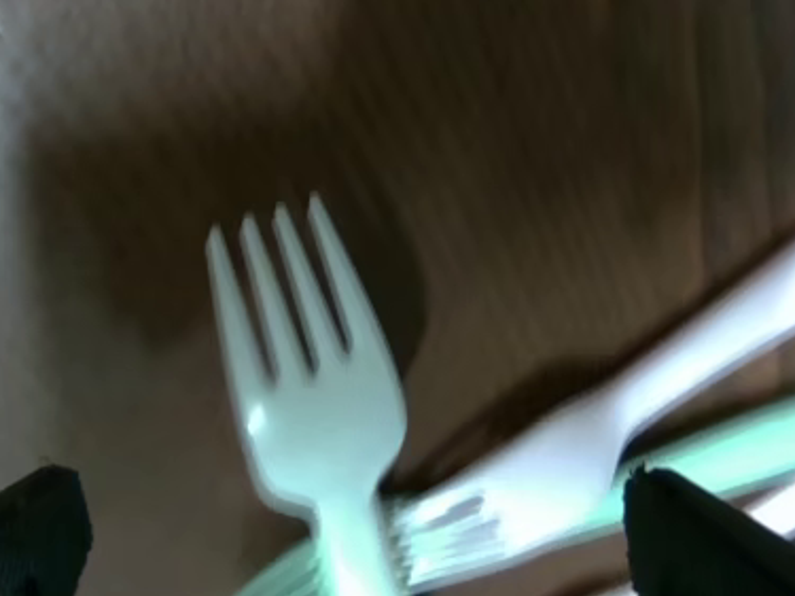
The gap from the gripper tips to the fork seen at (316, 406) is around 2 centimetres.
